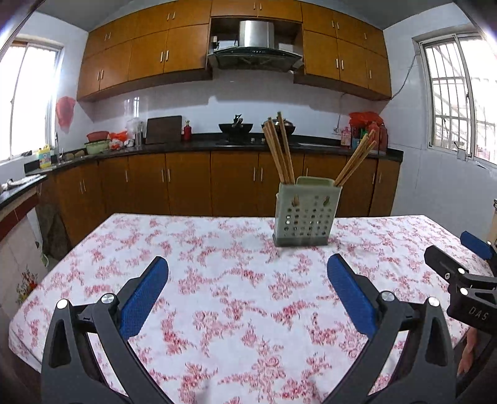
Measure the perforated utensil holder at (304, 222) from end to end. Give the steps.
Real span: about 15.2 cm
Opposite edges: (304, 245), (310, 177)
Span in the image = sqrt((310 - 304)^2 + (245 - 177)^2) = 68 px
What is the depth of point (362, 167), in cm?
152.2
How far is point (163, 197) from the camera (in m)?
1.52
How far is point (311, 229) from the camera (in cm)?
39.2
